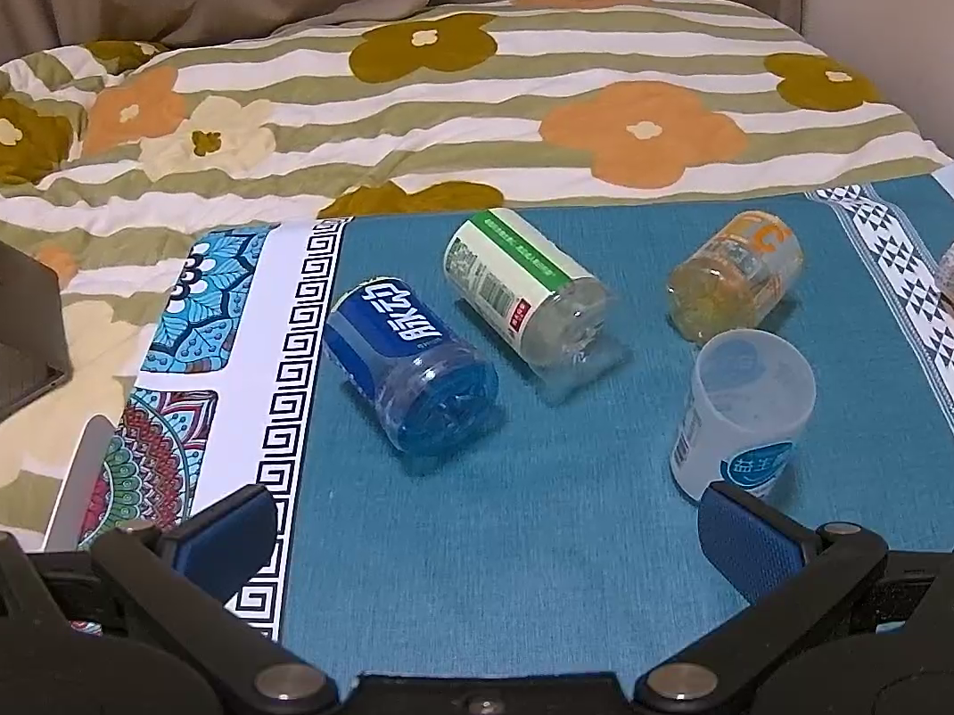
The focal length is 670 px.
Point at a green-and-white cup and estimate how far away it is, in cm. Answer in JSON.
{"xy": [522, 288], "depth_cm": 35.8}
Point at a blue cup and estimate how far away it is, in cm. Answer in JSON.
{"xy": [411, 368], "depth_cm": 32.1}
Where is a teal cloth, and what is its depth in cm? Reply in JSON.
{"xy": [545, 524], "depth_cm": 32.7}
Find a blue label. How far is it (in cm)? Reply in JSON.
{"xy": [760, 465], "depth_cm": 28.2}
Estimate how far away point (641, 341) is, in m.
0.403
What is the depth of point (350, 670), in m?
0.279
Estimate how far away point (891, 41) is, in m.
1.050
